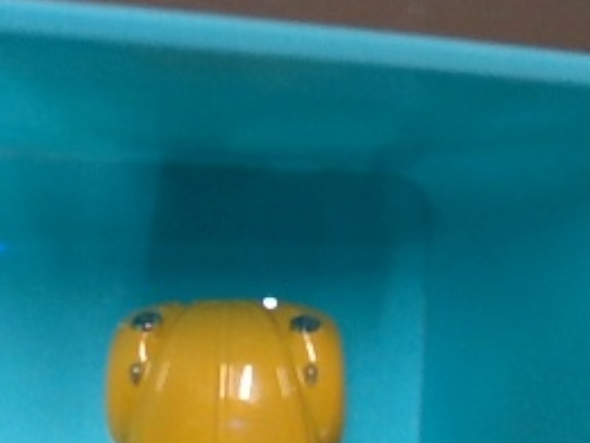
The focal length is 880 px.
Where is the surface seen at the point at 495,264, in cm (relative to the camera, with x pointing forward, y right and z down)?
(20.6, 4.7, 1.0)

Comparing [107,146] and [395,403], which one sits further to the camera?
[395,403]

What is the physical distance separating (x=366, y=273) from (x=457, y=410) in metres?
0.040

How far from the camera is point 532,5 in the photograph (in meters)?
0.230

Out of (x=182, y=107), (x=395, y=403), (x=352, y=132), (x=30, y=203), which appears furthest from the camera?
(x=395, y=403)

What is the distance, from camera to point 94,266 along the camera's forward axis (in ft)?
0.663

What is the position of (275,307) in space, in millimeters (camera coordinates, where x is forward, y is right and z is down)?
(175, -4, 17)

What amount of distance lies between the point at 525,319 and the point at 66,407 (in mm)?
106

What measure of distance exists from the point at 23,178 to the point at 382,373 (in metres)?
0.100

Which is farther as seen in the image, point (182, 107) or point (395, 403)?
point (395, 403)

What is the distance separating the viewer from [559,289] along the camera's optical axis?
0.186 metres

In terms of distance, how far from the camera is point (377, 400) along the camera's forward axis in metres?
0.224

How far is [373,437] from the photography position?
224 mm

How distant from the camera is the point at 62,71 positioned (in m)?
0.127

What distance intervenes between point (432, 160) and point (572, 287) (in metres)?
0.045

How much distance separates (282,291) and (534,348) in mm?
62

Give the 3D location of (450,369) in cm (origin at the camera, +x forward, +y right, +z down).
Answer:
(21.8, 3.9, 3.7)

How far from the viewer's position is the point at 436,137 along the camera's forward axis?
17.8 cm

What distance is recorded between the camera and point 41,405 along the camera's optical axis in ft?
0.652

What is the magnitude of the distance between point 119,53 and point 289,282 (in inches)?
4.23

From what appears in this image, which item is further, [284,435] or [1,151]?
[1,151]

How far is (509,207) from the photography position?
205 millimetres

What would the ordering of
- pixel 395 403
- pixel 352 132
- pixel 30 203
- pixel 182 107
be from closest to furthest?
1. pixel 182 107
2. pixel 352 132
3. pixel 30 203
4. pixel 395 403
